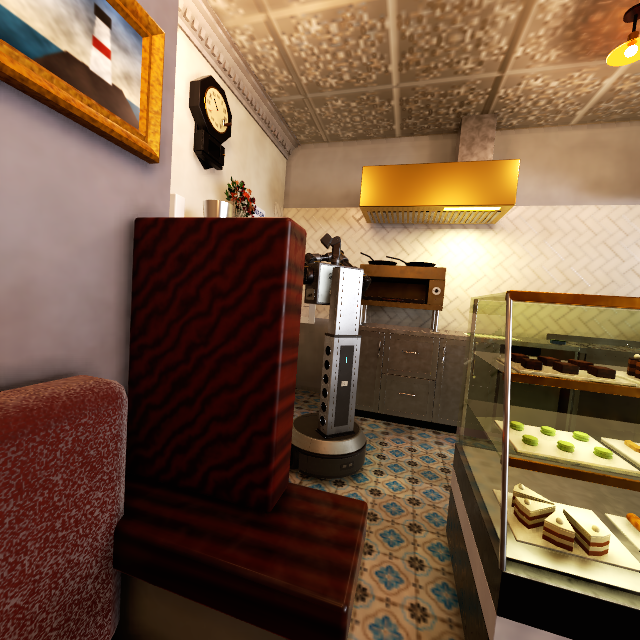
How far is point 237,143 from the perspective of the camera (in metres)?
2.67

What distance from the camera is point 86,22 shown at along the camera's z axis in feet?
1.62

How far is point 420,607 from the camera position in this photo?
1127 mm

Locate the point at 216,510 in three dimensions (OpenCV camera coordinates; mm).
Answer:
(-194, 357, 568)

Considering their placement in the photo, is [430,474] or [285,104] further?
[285,104]

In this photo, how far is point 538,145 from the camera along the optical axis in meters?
2.96

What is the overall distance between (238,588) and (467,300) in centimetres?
326.3

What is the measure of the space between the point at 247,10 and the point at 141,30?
2018 millimetres

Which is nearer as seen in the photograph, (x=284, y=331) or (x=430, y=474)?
(x=284, y=331)

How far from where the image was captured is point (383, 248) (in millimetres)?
3400

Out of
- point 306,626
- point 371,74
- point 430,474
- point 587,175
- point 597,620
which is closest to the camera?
point 306,626

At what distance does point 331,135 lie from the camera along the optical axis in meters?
3.38

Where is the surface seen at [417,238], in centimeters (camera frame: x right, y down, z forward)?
(106.0, -88.6, 329.7)

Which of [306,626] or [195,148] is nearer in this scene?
[306,626]

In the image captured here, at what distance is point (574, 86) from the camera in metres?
2.40

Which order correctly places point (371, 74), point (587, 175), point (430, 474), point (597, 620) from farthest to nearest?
1. point (587, 175)
2. point (371, 74)
3. point (430, 474)
4. point (597, 620)

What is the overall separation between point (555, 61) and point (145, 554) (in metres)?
3.43

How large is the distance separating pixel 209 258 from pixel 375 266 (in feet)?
8.27

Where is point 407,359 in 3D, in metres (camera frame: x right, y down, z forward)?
(0.802, 0.362, 2.778)

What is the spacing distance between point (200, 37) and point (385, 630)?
3.32m

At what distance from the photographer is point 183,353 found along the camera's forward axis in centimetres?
60.2

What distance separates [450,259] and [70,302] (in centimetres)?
330.2

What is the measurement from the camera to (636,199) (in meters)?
2.77
